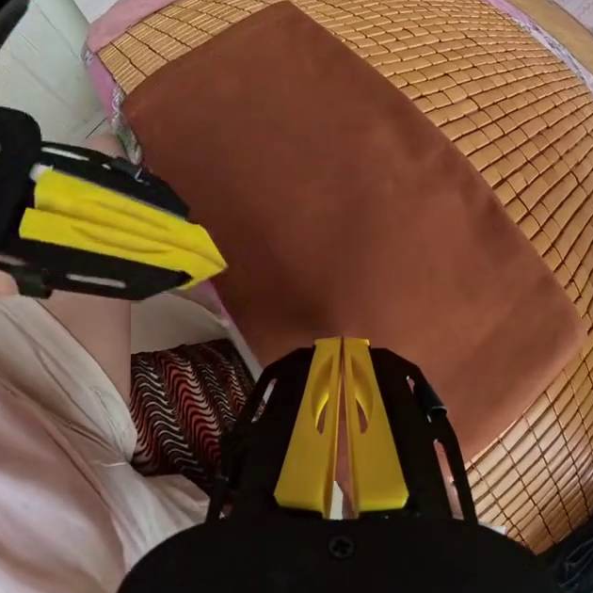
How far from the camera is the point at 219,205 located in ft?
0.835

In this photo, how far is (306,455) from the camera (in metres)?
0.063

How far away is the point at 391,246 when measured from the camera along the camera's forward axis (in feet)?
0.760

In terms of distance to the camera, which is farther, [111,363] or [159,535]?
[111,363]

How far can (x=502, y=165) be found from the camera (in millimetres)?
256

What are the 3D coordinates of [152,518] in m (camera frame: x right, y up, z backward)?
(-0.159, -0.210, -0.186)

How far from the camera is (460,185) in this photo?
0.755 feet

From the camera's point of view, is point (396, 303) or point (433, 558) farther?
point (396, 303)

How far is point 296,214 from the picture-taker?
0.803 feet

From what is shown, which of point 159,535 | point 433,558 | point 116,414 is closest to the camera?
point 433,558

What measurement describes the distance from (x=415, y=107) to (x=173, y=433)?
535 mm

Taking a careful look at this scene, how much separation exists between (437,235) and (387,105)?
161 mm

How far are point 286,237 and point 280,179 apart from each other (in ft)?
0.201

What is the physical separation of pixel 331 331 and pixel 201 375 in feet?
1.204

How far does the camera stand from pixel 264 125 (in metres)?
0.257

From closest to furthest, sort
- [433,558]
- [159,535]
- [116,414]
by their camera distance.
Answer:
[433,558]
[159,535]
[116,414]

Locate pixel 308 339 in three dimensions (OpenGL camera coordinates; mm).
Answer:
(10, -38, -234)

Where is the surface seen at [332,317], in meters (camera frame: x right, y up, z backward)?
(0.032, -0.018, -0.232)

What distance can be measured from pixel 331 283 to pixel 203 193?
16.0 cm

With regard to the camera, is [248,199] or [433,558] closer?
[433,558]

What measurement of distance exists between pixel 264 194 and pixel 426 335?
20.3 centimetres

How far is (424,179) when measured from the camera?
0.235m

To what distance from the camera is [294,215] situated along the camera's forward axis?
245mm
